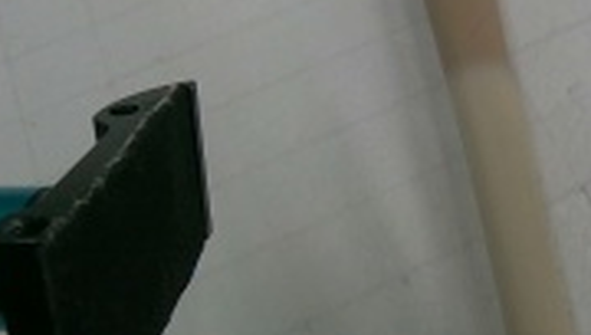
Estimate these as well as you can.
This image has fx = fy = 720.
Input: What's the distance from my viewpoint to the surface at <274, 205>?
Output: 17.4 centimetres.
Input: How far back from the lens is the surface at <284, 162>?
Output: 17.7 centimetres.
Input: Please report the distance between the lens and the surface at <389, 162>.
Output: 17.3 centimetres.
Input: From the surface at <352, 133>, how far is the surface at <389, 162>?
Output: 1.2 centimetres.
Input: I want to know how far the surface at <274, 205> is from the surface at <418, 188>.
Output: 3.4 centimetres.
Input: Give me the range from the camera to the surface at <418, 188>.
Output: 16.9 centimetres.
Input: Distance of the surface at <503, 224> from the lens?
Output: 15.9 centimetres.
